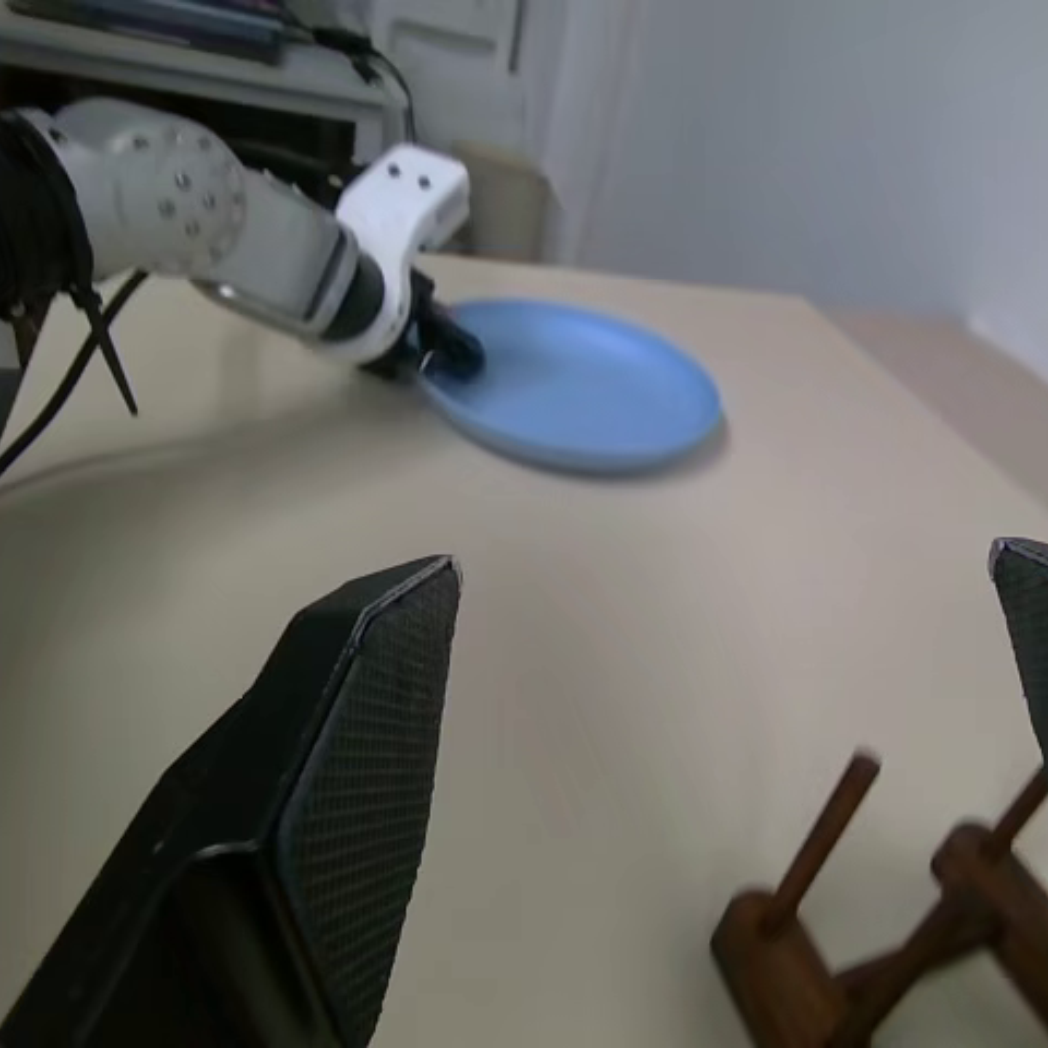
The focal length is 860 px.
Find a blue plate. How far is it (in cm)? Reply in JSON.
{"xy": [586, 391], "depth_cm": 53.7}
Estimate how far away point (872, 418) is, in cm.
63.0
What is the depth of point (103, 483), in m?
0.37
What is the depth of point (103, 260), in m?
0.30
